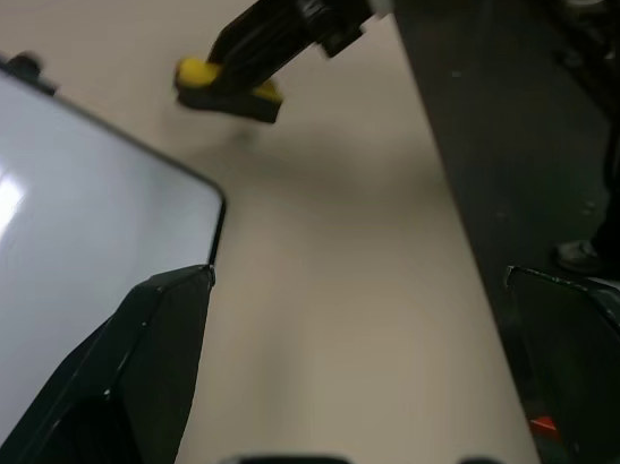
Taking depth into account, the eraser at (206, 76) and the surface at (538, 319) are 0.220 m apart.
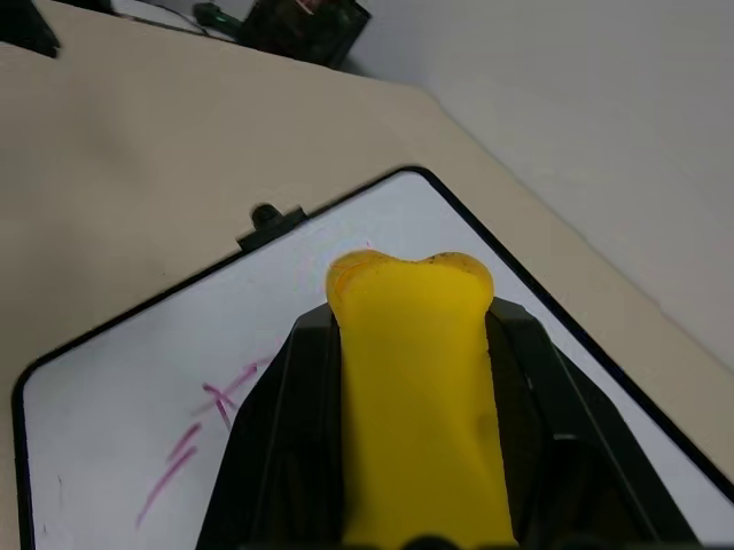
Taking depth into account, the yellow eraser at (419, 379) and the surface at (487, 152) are 0.656 m apart.
